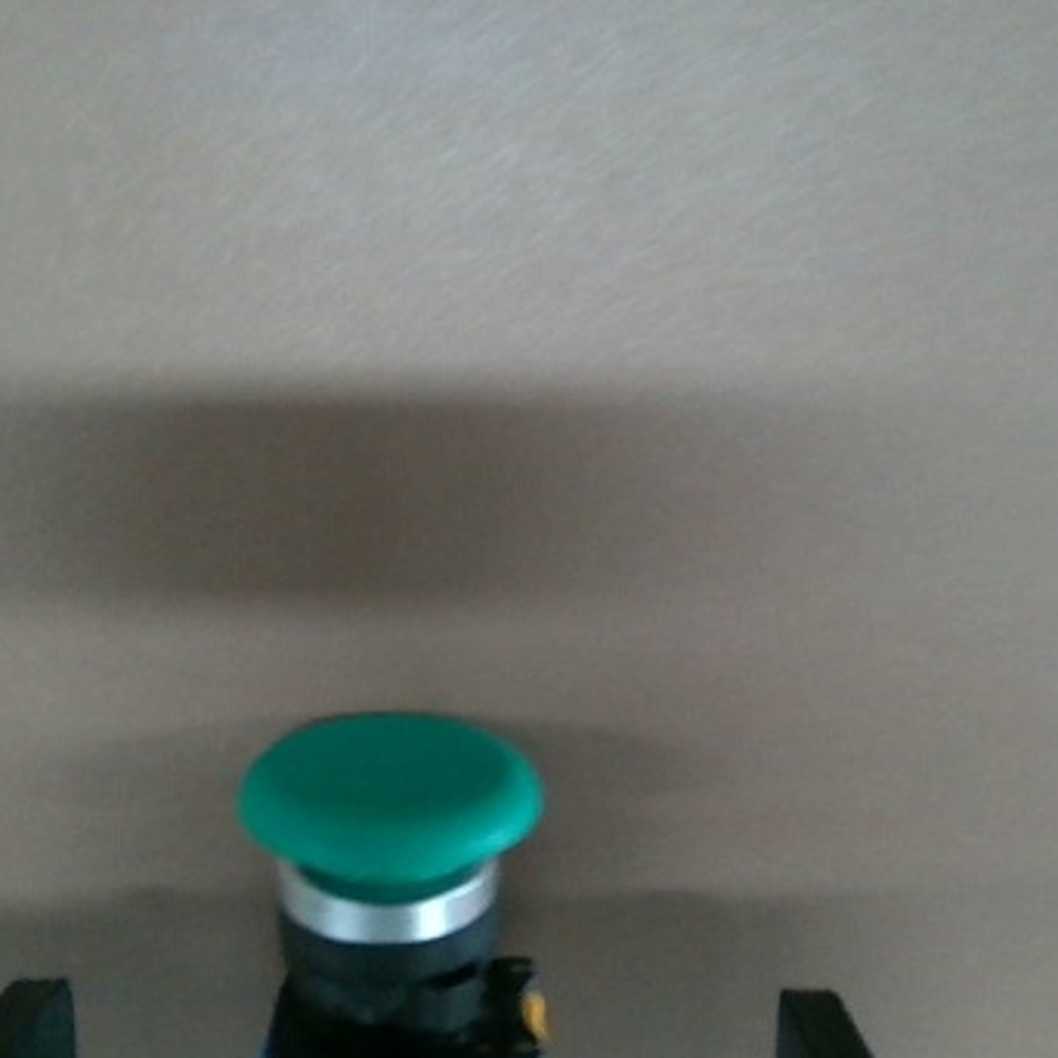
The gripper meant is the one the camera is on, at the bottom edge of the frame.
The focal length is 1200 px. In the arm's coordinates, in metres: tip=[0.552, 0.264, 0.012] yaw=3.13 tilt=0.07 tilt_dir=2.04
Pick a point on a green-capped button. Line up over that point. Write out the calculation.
Green-capped button: at (394, 985)
Where the gripper would land: (436, 1019)
Error right in the picture: about -0.005 m
Error up in the picture: about 0.012 m
Picture right, in the arm's axes = (cos(yaw), sin(yaw)) = (cos(3.13), sin(3.13)) = (-1.000, 0.012)
Picture up, in the arm's axes = (-sin(yaw), cos(yaw)) = (-0.012, -1.000)
Move = error right * picture right + error up * picture up = -0.005 * (-1.000, 0.012) + 0.012 * (-0.012, -1.000) = (0.005, -0.012) m
Goal = tip + move = (0.552, 0.264) + (0.005, -0.012) = (0.557, 0.252) m
Distance to move = sqrt(0.005^2 + (-0.012)^2) = 0.013 m
Lined up to begin with (within 0.02 m)? 0.013 < 0.02, so yes
